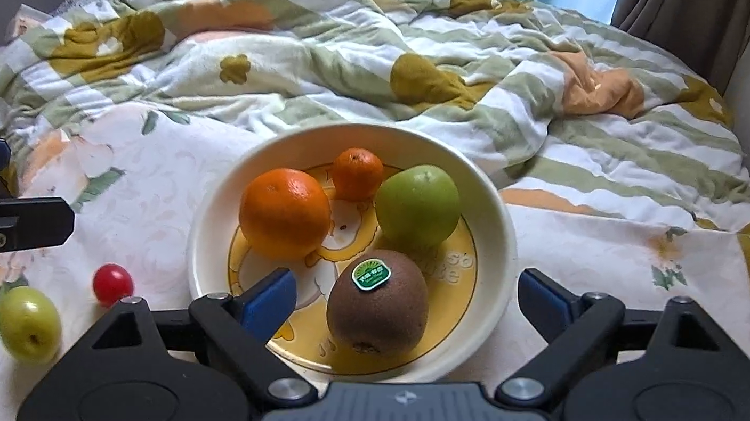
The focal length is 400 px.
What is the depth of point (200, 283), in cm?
19.1
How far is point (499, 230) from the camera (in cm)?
23.2
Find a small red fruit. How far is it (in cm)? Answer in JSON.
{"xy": [112, 284], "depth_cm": 19.3}
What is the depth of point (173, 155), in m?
0.298
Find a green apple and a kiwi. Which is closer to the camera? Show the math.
Green apple: pixel (418, 205), depth: about 22.3 cm
Kiwi: pixel (378, 311), depth: about 17.8 cm
Comparison: 17.8 < 22.3
Closer to the camera: kiwi
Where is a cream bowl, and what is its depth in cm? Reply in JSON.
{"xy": [484, 183], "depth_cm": 25.1}
